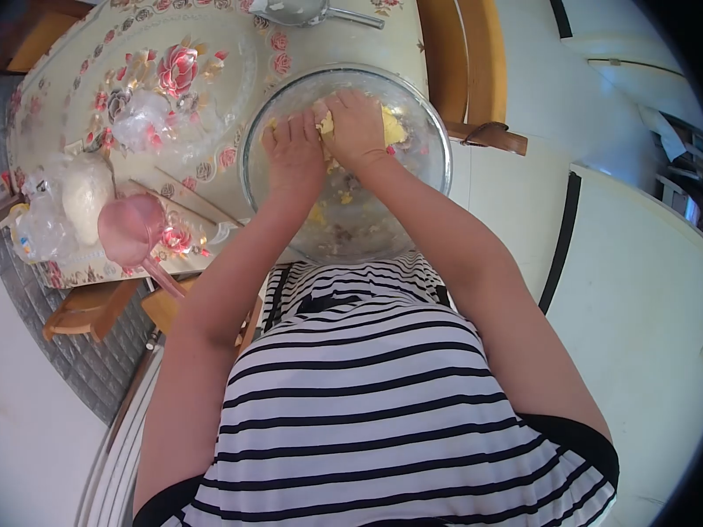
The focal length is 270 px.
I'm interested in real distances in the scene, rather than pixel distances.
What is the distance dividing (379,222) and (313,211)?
0.121m

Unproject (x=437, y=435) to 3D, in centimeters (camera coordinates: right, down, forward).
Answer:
(5.7, 10.5, 13.7)

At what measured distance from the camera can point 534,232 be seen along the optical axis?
1443mm

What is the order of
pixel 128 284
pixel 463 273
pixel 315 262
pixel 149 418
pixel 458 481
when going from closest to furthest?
pixel 458 481 < pixel 149 418 < pixel 463 273 < pixel 315 262 < pixel 128 284

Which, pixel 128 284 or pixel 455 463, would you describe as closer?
pixel 455 463

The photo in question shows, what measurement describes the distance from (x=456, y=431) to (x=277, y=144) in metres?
0.382

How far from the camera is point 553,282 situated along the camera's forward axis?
1567 mm

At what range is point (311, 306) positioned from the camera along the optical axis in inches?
13.00

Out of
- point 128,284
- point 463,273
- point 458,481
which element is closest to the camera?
point 458,481

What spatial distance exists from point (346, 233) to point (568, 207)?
5.492ft

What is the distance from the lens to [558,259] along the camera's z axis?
58.85 inches

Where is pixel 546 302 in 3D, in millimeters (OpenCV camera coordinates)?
(1516, 280, 1666)

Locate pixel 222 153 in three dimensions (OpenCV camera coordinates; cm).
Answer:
(-23.3, -20.8, 42.7)

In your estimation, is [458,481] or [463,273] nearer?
[458,481]

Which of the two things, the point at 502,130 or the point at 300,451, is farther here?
the point at 502,130

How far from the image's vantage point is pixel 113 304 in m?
0.466

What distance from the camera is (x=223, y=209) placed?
474 mm

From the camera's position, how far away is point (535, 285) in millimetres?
1650

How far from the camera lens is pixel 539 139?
1164 mm

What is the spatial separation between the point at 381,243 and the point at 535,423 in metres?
0.375

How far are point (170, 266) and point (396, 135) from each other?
554mm

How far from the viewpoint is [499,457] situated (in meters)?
0.112

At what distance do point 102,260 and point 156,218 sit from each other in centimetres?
29.1
